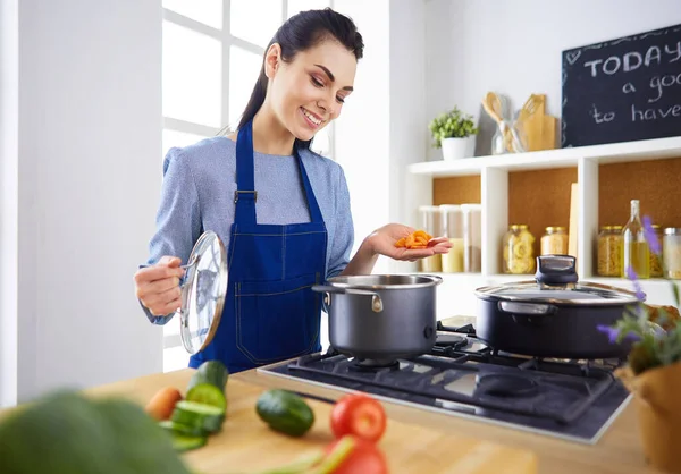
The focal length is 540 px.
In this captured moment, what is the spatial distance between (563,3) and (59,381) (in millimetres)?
2806

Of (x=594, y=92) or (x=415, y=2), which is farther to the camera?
(x=415, y=2)

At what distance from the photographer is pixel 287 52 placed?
1.45 meters

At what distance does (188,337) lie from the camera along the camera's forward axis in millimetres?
969

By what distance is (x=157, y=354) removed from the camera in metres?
2.02

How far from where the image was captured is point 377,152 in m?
3.04

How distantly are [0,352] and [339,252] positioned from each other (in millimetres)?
1098

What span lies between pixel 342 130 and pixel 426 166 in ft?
2.02

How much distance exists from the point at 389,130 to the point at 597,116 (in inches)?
40.9

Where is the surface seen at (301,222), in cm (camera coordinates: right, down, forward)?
(-11, -4, 151)

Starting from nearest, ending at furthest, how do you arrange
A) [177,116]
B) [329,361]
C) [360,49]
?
1. [329,361]
2. [360,49]
3. [177,116]

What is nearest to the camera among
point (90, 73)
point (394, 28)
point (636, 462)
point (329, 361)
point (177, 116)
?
point (636, 462)

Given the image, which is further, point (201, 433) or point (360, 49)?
point (360, 49)

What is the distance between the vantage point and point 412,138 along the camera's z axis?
10.3ft

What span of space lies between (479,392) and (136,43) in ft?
5.80

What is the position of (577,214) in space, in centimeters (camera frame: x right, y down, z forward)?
(114, -11, 261)

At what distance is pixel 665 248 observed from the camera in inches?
92.2

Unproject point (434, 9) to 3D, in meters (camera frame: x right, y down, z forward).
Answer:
(0.56, -1.36, 3.22)

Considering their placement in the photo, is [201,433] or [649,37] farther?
[649,37]

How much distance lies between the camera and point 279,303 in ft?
4.55

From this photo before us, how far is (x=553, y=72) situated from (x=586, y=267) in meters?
1.03

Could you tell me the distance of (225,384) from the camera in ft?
2.73

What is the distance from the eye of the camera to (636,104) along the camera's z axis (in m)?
2.50
